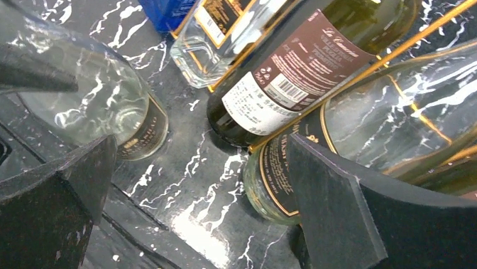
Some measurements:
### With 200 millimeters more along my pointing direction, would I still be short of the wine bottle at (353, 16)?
No.

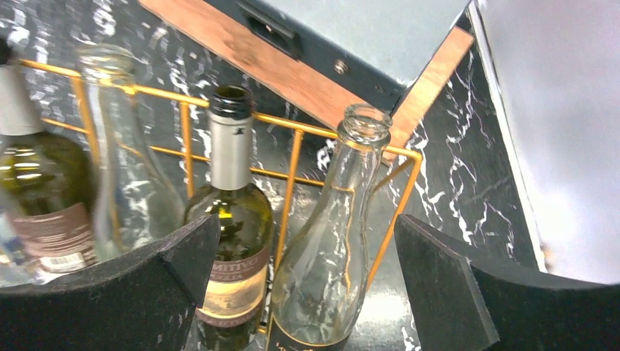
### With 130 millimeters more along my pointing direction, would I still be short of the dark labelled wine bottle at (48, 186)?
No.

